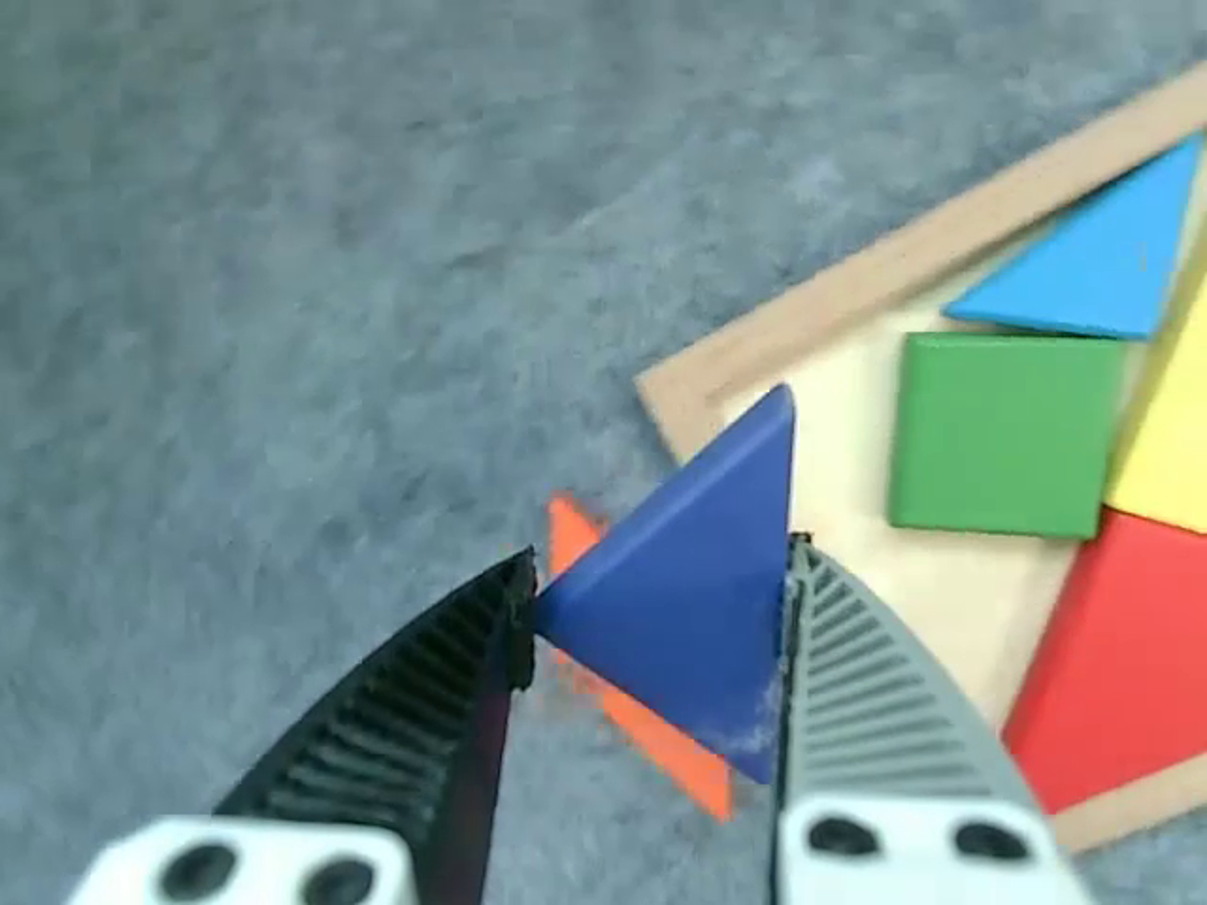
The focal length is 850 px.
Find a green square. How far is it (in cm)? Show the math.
Pixel: (1004, 415)
Opposite edges: (999, 533), (1012, 335)
Apparent span = sqrt((1012 - 999)^2 + (533 - 335)^2) = 198 px
Real span: about 3.5 cm
Depth = focal length * real span / apparent span = 850 * 3.5 / 198 = 15.0 cm
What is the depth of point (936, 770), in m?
0.08
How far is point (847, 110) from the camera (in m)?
0.15
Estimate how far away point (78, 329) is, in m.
0.19
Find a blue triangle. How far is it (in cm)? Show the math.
Pixel: (1096, 278)
Opposite edges: (1067, 217), (1155, 330)
Apparent span = sqrt((1155 - 1067)^2 + (330 - 217)^2) = 143 px
Real span: about 2.4 cm
Depth = focal length * real span / apparent span = 850 * 2.4 / 143 = 14.3 cm
